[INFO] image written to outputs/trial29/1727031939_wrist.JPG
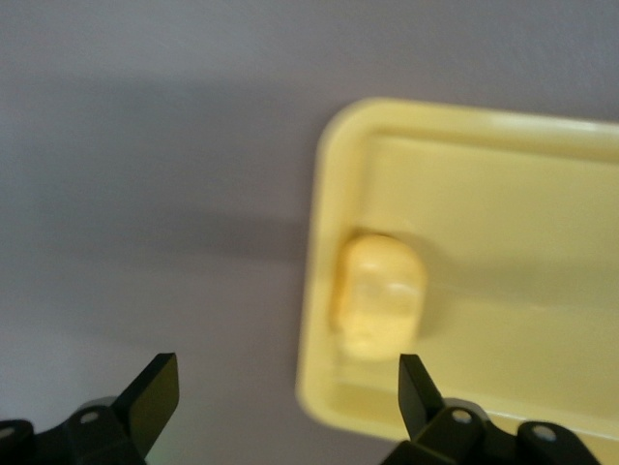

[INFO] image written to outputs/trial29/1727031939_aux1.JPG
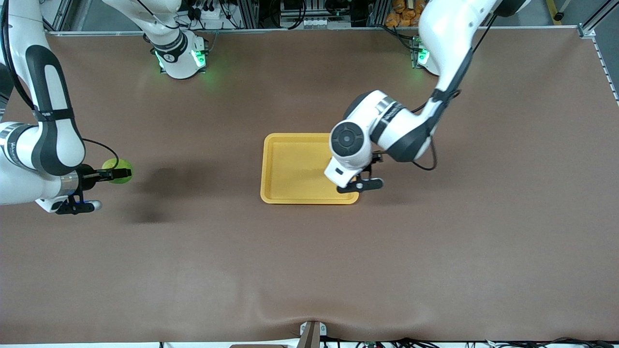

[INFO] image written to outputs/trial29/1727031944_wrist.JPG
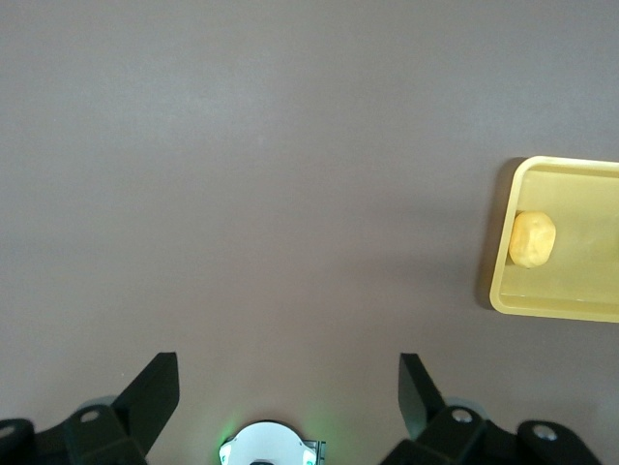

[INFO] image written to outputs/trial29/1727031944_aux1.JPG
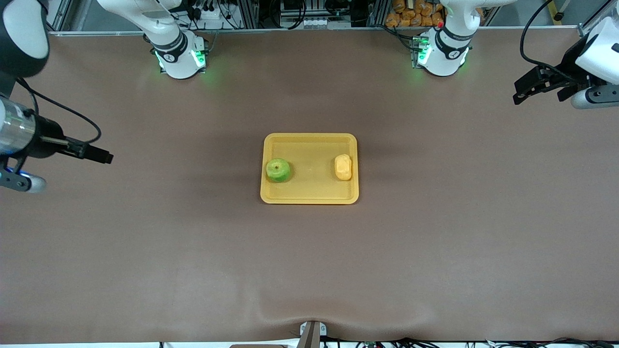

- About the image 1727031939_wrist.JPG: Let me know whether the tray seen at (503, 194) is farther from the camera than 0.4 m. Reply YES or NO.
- NO
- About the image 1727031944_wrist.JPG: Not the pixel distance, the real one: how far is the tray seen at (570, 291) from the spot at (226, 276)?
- approx. 0.587 m
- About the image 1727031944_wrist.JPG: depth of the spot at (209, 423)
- approx. 0.711 m
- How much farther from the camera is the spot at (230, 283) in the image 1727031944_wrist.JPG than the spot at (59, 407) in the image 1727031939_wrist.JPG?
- 0.206 m
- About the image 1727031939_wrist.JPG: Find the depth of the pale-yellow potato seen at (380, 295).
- approx. 0.251 m
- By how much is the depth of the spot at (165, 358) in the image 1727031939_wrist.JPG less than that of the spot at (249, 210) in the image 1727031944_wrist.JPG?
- 0.475 m
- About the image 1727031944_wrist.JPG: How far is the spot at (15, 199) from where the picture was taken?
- approx. 0.627 m
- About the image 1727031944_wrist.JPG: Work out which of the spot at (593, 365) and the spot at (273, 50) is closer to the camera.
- the spot at (273, 50)
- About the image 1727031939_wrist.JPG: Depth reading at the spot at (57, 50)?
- approx. 0.272 m
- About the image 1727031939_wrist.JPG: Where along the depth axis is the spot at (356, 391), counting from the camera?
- approx. 0.322 m
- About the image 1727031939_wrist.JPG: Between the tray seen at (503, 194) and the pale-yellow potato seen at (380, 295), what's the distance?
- approx. 0.106 m
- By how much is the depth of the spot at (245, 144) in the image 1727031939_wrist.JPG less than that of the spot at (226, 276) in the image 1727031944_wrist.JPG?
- 0.375 m
